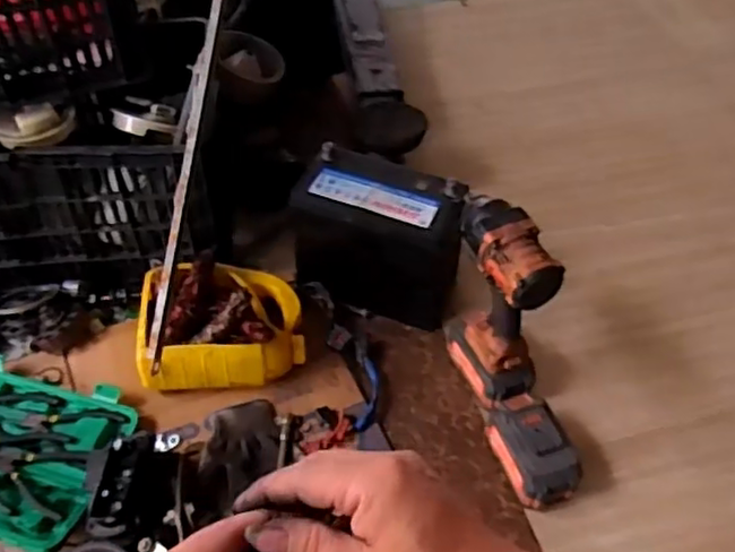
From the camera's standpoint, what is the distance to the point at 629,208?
135.0cm

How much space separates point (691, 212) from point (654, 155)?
0.169 meters

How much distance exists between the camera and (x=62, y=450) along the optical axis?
94.6 cm

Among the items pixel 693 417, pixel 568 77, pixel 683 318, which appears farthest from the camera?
pixel 568 77

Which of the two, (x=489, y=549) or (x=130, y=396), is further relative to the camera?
(x=130, y=396)

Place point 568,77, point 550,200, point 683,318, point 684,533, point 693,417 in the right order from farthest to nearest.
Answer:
point 568,77, point 550,200, point 683,318, point 693,417, point 684,533

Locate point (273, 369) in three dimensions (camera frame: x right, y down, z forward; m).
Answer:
(-0.128, 0.126, 0.976)

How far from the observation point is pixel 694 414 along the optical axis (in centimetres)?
100.5

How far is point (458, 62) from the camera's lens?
162.4 cm

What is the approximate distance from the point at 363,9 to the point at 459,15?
11.81 inches

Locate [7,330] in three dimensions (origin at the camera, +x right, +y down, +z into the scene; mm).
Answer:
(-532, 81, 1064)

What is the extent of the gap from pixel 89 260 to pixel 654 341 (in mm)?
871

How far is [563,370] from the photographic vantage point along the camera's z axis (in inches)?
41.50

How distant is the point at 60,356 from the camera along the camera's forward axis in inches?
41.10

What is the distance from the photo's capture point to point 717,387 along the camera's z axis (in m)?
1.029

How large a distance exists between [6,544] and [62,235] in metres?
0.440

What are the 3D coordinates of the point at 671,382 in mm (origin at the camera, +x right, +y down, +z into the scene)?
(440, 155, 1044)

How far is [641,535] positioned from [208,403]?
0.589 m

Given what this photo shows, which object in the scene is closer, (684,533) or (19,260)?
(684,533)

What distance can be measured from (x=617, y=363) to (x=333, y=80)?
0.836 metres

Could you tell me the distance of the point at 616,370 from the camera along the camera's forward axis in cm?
106.1

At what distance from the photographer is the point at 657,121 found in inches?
61.65

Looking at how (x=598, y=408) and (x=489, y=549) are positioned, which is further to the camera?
(x=598, y=408)
